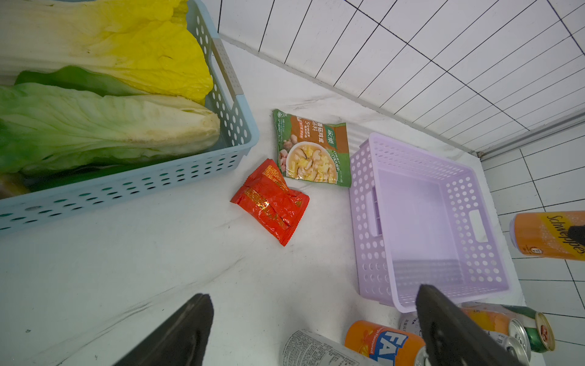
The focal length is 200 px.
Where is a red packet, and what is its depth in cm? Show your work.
Location: (275, 203)
Edges: (248, 177), (299, 221)
Size in pixels = sqrt((299 - 248)**2 + (221 - 177)**2) = 67 px
Physical size ~ 9.7 cm
Depth = focal length * physical size / size in pixels = 200 * 9.7 / 67 = 29.0 cm
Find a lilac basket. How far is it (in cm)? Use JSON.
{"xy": [423, 235], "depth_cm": 45.5}
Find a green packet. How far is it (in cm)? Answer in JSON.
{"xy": [313, 148], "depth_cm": 36.8}
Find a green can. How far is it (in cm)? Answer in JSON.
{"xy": [533, 319], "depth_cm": 33.4}
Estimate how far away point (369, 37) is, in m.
0.394
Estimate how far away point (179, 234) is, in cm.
24.7
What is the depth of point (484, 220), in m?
0.425
